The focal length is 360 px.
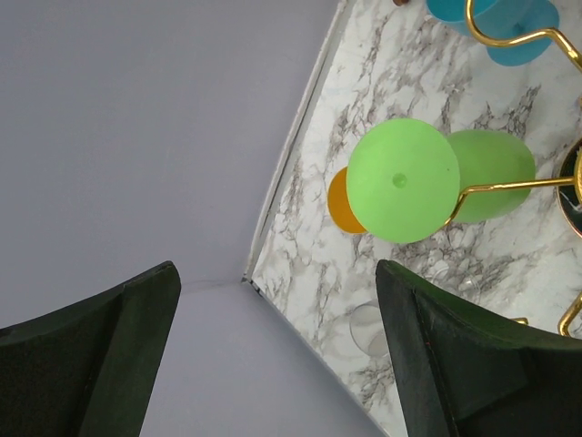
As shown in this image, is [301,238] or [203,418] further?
[301,238]

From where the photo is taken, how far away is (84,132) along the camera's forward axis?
484 mm

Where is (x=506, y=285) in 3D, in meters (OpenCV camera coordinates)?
(0.270, 0.079, 0.451)

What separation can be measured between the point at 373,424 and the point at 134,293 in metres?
0.644

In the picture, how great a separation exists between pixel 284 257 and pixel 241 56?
386 mm

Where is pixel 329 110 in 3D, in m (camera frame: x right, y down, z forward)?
(0.063, -0.202, 0.639)

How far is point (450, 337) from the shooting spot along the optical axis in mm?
81

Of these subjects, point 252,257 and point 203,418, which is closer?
point 203,418

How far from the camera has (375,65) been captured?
568mm

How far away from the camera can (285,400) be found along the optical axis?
0.628m

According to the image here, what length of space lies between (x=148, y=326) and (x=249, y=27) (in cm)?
54.9

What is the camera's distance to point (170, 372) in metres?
0.601

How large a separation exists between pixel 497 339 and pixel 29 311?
2.287ft

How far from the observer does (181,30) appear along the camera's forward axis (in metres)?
0.491

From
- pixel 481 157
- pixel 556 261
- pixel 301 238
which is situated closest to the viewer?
pixel 481 157

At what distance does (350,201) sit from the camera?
0.791 feet

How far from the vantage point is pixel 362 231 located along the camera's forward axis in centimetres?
41.0
